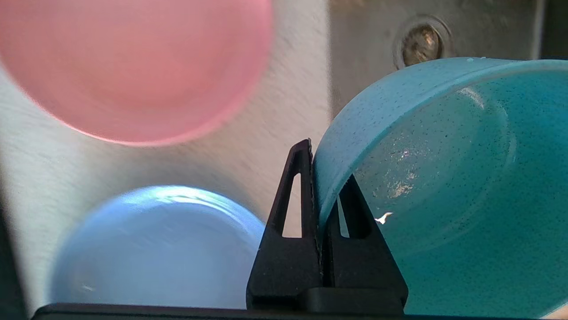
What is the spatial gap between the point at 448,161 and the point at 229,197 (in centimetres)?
19.4

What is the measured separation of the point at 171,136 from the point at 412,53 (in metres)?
0.46

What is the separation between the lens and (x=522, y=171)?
13.2cm

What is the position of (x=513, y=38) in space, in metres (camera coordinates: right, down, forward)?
(0.436, -0.245, 0.543)

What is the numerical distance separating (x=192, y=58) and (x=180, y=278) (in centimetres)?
20.9

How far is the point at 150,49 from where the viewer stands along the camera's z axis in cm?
24.2

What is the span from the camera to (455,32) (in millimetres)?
518

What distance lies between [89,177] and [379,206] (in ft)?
0.79

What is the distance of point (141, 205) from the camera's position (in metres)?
0.25

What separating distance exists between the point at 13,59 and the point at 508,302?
340mm

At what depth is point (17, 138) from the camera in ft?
0.76

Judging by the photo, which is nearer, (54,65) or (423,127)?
(423,127)

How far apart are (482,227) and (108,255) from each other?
0.944 feet

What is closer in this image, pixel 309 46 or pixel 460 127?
pixel 460 127

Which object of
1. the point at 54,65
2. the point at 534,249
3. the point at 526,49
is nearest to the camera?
the point at 534,249

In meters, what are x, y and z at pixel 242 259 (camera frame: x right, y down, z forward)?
(-0.043, 0.094, 0.287)

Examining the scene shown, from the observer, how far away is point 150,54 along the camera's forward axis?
243 millimetres

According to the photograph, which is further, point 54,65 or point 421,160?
point 54,65

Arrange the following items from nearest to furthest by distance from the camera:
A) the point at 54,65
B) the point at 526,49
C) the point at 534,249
1. the point at 534,249
2. the point at 54,65
3. the point at 526,49

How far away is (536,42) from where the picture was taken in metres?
0.54

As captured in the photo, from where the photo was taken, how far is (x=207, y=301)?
29.0 centimetres

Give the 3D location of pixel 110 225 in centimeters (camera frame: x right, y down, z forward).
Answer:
(-15.5, 5.3, 25.1)

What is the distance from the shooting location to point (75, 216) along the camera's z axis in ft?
0.82
